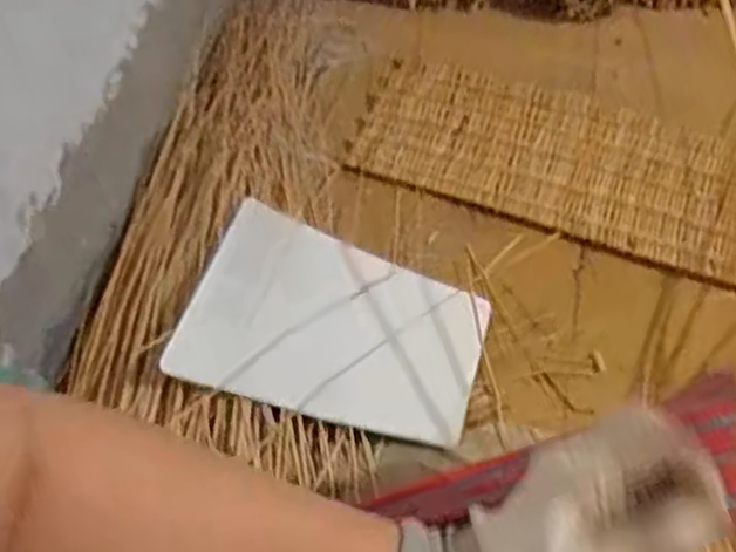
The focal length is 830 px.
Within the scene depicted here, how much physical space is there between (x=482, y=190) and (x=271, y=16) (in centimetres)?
47.4

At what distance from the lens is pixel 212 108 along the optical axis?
3.909ft

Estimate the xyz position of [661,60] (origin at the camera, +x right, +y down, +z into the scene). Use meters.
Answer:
(0.496, -0.364, 1.379)

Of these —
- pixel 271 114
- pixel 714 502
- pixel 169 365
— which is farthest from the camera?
pixel 271 114

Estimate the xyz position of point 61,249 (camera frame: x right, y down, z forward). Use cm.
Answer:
(-34.8, -3.1, 95.7)

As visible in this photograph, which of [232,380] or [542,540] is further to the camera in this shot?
[232,380]

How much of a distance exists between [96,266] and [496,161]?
1.810 feet

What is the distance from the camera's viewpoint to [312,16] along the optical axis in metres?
1.390

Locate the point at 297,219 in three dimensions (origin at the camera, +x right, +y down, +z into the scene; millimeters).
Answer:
(-89, -71, 1051)

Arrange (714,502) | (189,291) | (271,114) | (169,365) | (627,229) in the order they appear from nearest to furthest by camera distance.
(714,502) < (169,365) < (189,291) < (627,229) < (271,114)

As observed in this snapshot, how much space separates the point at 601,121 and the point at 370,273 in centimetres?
42.6

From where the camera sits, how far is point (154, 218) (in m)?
1.070

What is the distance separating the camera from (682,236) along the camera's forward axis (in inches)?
42.24

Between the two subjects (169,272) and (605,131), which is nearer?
(169,272)

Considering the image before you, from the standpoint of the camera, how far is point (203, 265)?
988mm

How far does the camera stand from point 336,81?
127.5 centimetres

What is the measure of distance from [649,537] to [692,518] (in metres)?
0.021

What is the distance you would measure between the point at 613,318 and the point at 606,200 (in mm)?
172

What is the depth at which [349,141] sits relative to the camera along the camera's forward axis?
120.2 cm

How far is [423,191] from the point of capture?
1.165m

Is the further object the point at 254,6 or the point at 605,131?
the point at 254,6

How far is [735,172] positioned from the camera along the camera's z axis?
1.119m

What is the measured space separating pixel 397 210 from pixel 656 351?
1.282 feet
